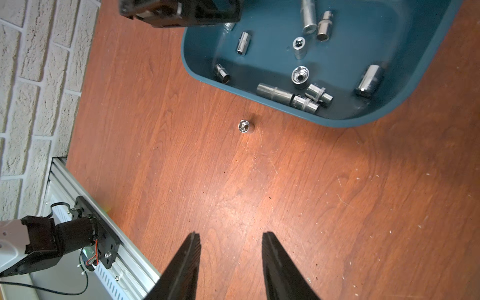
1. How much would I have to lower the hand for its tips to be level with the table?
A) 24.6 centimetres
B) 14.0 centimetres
B) 14.0 centimetres
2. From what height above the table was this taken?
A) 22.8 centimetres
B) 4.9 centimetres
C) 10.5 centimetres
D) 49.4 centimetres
A) 22.8 centimetres
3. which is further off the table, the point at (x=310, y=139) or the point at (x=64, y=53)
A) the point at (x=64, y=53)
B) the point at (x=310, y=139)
A) the point at (x=64, y=53)
